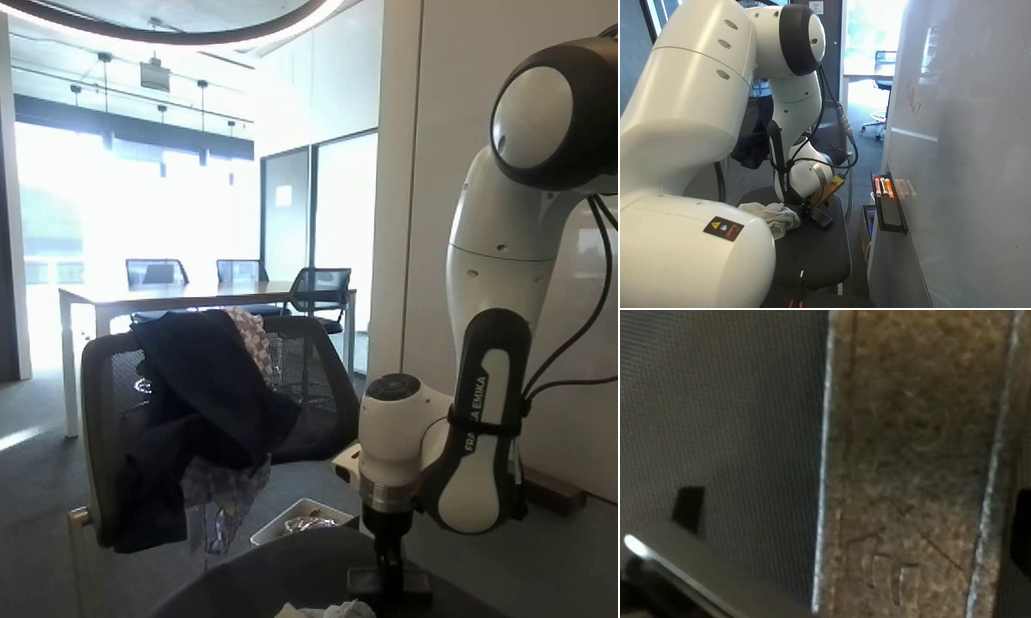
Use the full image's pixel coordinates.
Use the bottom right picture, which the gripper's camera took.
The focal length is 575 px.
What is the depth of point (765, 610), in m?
0.089
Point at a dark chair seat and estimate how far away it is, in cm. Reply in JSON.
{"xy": [688, 400], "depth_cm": 18.7}
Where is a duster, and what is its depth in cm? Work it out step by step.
Pixel: (916, 439)
Edge pixels: (821, 446), (1018, 459)
Size in pixels = √((1018 - 821)² + (459 - 446)²) = 197 px
Physical size ≈ 5.2 cm
Depth = focal length · physical size / size in pixels = 575 · 5.2 / 197 = 15.2 cm
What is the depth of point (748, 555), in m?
0.196
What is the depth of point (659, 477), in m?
0.197
